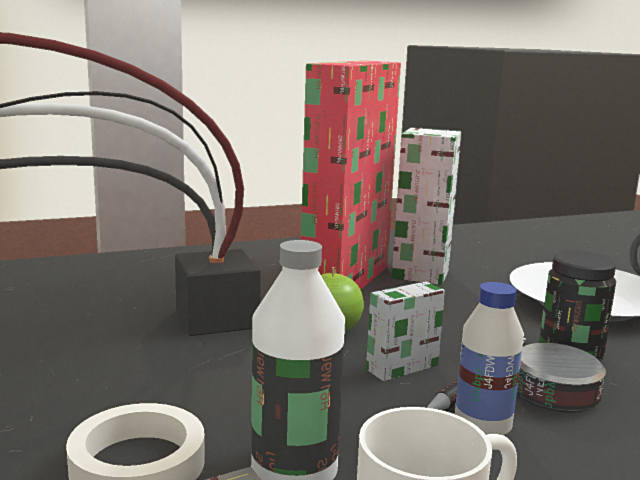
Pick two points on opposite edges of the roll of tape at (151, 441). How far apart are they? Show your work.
Real span: about 10.3 cm
Opposite edges: (67, 441), (203, 441)
Span in pixels = 203 - 67 = 136 px
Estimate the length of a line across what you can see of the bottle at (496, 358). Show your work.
Real span: about 5.0 cm
Opposite edges: (460, 355), (520, 361)
Span in pixels = sqrt((520 - 460)^2 + (361 - 355)^2) = 60 px
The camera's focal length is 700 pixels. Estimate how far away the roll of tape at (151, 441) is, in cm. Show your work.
Depth = focal length * real span / span in pixels = 700 * 10.3 / 136 = 53.0 cm
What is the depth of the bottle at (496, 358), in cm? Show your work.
Depth = focal length * real span / span in pixels = 700 * 5.0 / 60 = 58.3 cm
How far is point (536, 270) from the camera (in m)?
0.99
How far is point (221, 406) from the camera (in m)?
0.64
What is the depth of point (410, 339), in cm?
70.2
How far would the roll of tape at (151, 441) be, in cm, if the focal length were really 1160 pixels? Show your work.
Depth = focal length * real span / span in pixels = 1160 * 10.3 / 136 = 87.9 cm
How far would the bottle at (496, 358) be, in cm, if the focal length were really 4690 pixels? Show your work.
Depth = focal length * real span / span in pixels = 4690 * 5.0 / 60 = 390.8 cm
